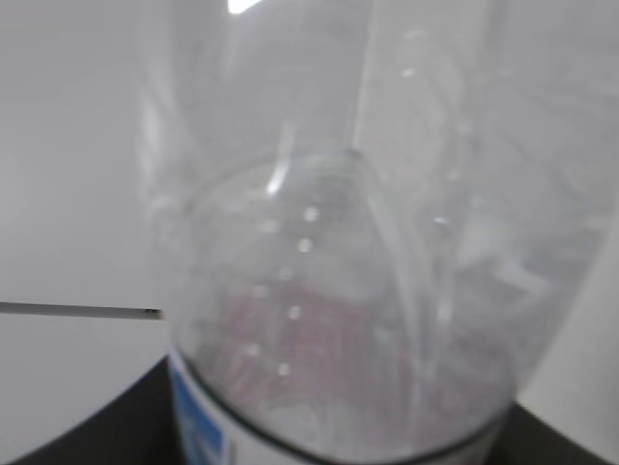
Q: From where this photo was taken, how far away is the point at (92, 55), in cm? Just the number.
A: 35.8
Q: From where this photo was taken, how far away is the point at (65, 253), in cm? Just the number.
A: 40.7
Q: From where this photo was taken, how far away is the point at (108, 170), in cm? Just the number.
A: 38.9
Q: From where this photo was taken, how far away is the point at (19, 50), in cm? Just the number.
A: 35.6
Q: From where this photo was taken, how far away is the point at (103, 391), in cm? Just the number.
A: 40.5
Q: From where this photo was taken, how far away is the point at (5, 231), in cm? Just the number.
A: 40.3
